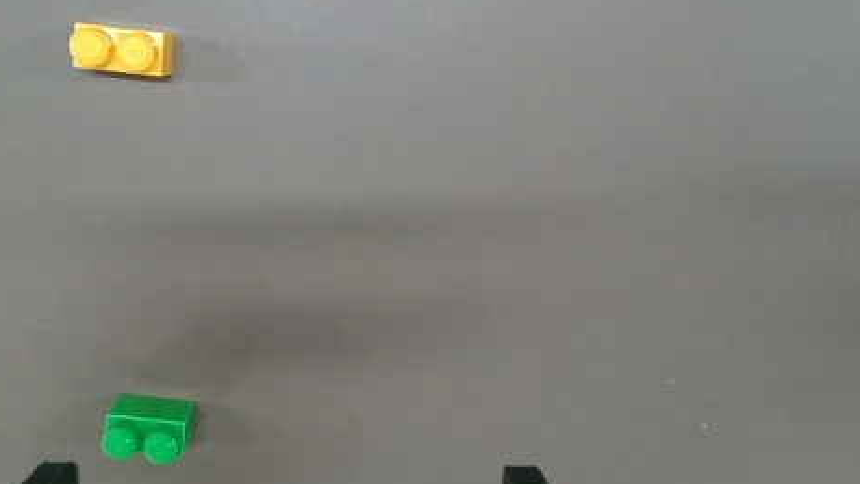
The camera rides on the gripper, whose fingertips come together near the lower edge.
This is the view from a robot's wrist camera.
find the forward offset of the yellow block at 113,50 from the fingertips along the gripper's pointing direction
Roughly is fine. 345 millimeters.
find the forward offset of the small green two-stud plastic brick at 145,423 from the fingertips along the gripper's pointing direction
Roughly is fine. 381 millimeters.
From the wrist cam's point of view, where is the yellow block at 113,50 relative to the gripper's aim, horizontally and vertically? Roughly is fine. 146 millimeters left, 141 millimeters up.
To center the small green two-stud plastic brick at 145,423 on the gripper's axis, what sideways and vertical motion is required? 141 millimeters left, 139 millimeters down.
